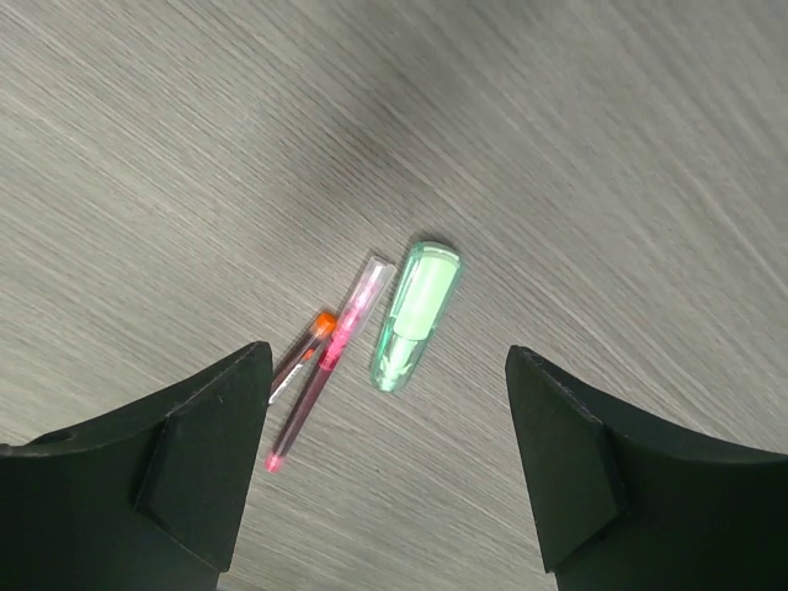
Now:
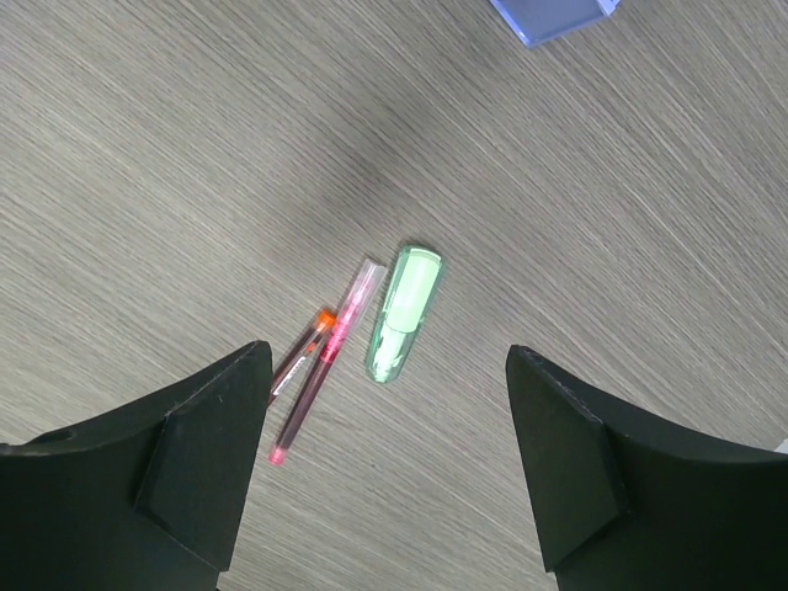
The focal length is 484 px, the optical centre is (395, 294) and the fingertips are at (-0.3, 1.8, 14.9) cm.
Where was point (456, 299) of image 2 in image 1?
[474, 300]
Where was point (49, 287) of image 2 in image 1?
[8, 286]
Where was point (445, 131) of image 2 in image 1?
[470, 104]
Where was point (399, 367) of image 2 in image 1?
[408, 375]
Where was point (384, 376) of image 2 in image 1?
[390, 385]
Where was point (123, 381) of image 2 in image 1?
[102, 385]
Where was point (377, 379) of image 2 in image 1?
[382, 388]
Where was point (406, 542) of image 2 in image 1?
[411, 542]
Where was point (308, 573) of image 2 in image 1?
[309, 569]
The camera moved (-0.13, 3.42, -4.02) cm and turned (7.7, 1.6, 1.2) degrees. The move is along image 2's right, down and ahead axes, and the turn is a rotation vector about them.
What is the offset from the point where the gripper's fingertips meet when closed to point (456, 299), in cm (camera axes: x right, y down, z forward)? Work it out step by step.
Match in image 1: (474, 300)
Lens distortion: small
Without the rotation = (474, 300) rotated by (-7.7, -1.6, -1.2) degrees = (462, 364)
Parallax in y = 364 - 299 = 65 px
Pixels from centre = 364 - 294 = 70 px
Depth = (focal length * move down - pixels from centre * move ahead) / parallax = (484 * 3.42 - 70 * (-4.02)) / 65 = (1655.28 - (-281.4)) / 65 = 1936.68 / 65 = 29.8 cm
Right of the camera = (x - centre x) * depth / focal length = (456 - 395) * 29.8 / 484 = 3.8 cm
Down from the camera = (y - centre y) * depth / focal length = (299 - 294) * 29.8 / 484 = 0.3 cm
From the fingertips = (right, down, depth) - fingertips = (3.8, 0.3, 29.8) - (-0.3, 1.8, 14.9) = (4.1, -1.5, 14.9) cm
Between the fingers? no
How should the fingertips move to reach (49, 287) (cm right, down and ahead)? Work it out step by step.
Match in image 1: (8, 286)
Lens distortion: small
Without the rotation = (8, 286) rotated by (-7.7, -1.6, -1.2) degrees = (-17, 360)
Parallax in y = 360 - 287 = 73 px
Pixels from centre = 360 - 294 = 66 px
Depth = (focal length * move down - pixels from centre * move ahead) / parallax = (484 * 3.42 - 66 * (-4.02)) / 73 = (1655.28 - (-265.32)) / 73 = 1920.6 / 73 = 26.3 cm
Right of the camera ~ -19.1 cm
Down from the camera ~ -0.4 cm
From the fingertips = (right, down, depth) - fingertips = (-19.1, -0.4, 26.3) - (-0.3, 1.8, 14.9) = (-18.8, -2.2, 11.4) cm
Between the fingers? no
